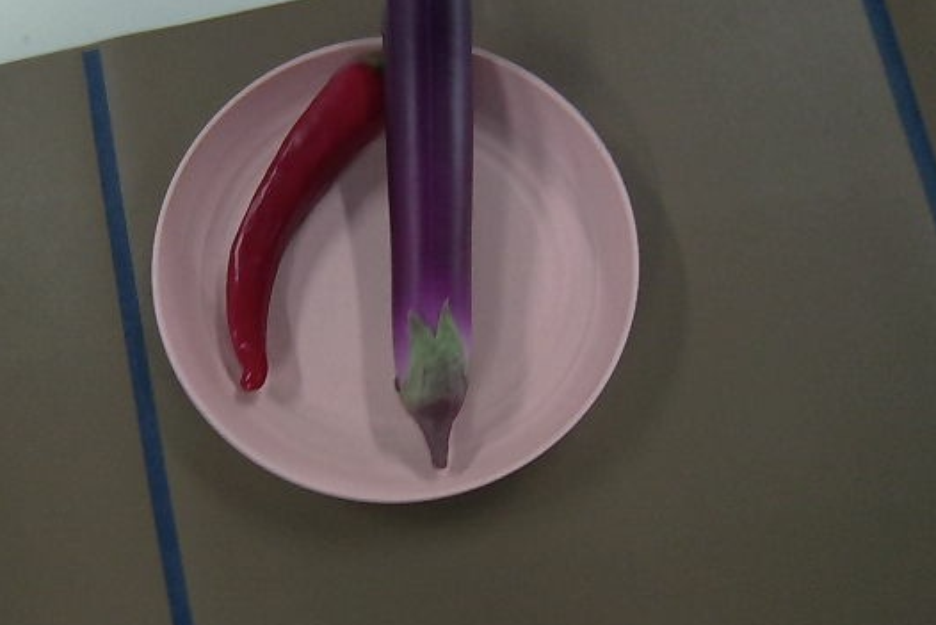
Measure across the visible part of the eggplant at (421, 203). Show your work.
Real size ≈ 3.7 cm
Edge pixels: (389, 204), (470, 202)
Size in the image = sqrt((470 - 389)^2 + (204 - 202)^2) = 81 px
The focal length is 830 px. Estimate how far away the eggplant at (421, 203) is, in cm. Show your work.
Distance = focal length * real size / size in the image = 830 * 3.7 / 81 = 37.9 cm
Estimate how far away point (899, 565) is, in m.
0.386
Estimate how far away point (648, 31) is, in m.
0.427
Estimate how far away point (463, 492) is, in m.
0.403
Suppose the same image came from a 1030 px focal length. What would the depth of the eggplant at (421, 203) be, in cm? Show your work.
Distance = focal length * real size / size in the image = 1030 * 3.7 / 81 = 47.0 cm
